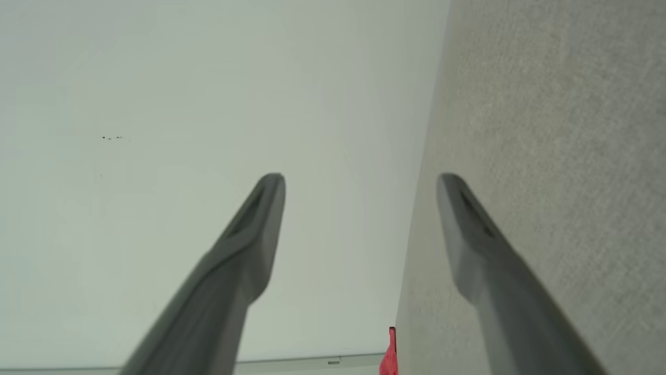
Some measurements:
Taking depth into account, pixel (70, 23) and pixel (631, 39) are 69.2 cm apart.
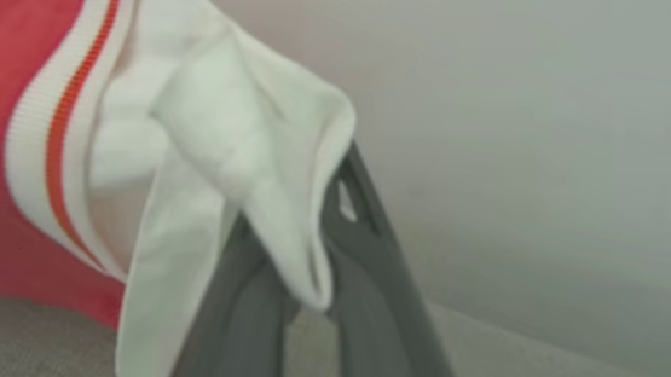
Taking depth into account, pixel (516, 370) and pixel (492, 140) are 18.1 cm apart.
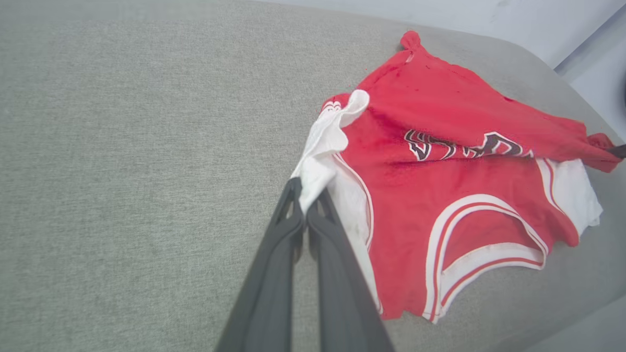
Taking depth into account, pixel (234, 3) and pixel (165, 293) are 37.9 cm apart.
